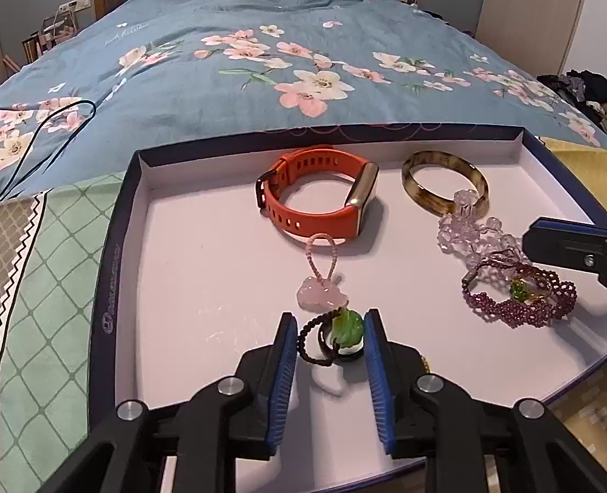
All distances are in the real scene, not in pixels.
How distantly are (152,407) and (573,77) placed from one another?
1.893 metres

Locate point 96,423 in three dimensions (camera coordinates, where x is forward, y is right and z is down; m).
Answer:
(0.086, -0.070, 0.059)

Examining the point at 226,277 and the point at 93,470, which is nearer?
the point at 93,470

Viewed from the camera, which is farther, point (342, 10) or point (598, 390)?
point (342, 10)

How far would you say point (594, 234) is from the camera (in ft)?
0.366

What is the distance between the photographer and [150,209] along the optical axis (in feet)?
0.636

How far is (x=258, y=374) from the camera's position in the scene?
91 mm

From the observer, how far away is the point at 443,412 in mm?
67

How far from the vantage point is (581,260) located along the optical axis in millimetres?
115

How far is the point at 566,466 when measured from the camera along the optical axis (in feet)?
0.143

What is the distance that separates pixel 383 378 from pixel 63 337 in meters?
0.153

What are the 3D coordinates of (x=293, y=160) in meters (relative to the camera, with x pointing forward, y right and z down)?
(0.202, -0.006, -0.052)

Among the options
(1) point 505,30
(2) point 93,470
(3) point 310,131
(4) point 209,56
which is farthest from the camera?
(1) point 505,30

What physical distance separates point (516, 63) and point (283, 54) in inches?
79.53

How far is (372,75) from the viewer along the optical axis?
0.555 meters

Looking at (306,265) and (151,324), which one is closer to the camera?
(151,324)

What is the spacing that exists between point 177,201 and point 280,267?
8.2cm

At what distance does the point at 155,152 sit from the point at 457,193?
7.28 inches

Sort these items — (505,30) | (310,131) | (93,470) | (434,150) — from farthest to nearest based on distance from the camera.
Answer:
1. (505,30)
2. (434,150)
3. (310,131)
4. (93,470)

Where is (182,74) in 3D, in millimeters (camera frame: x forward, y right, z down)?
(435, -185, -253)

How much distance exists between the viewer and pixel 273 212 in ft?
0.580

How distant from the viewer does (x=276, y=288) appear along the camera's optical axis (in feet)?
0.527

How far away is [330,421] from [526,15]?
245.1 centimetres
